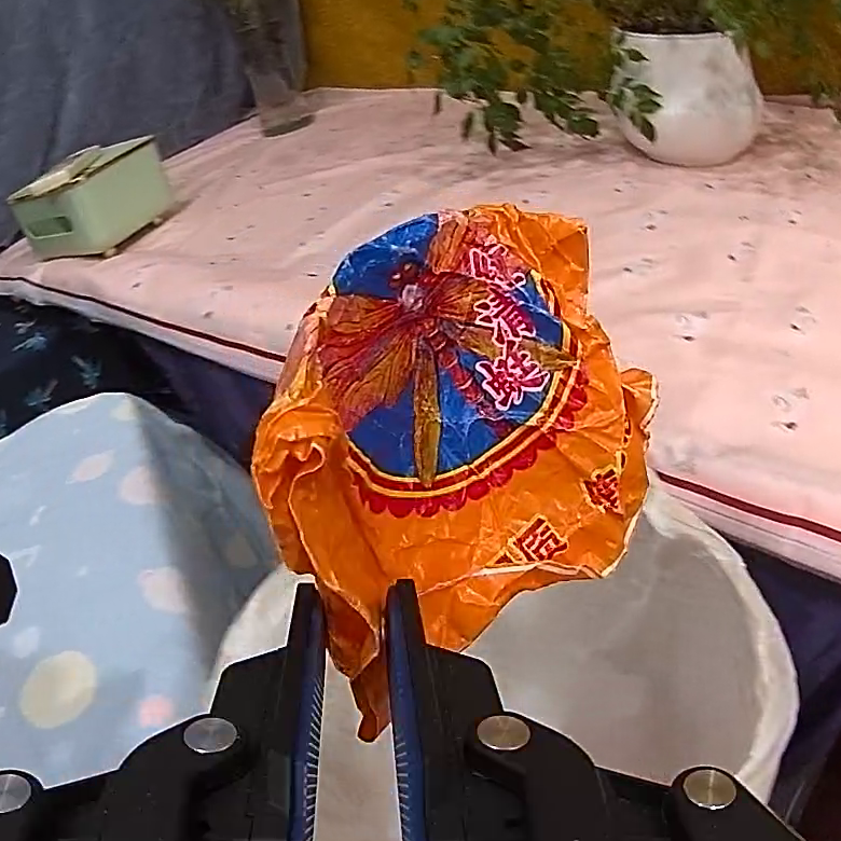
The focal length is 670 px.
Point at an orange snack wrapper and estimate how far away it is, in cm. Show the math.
Pixel: (452, 433)
Endpoints: (369, 243), (520, 591)
Size in the image = √((520 - 369)² + (591 - 243)²) = 379 px
Real size ≈ 7.6 cm
Distance = focal length × real size / size in the image = 670 × 7.6 / 379 = 13.4 cm
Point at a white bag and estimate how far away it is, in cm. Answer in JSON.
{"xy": [662, 662], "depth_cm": 33.9}
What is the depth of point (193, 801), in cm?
6.7
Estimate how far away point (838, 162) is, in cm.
50.2
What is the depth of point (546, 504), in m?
0.127
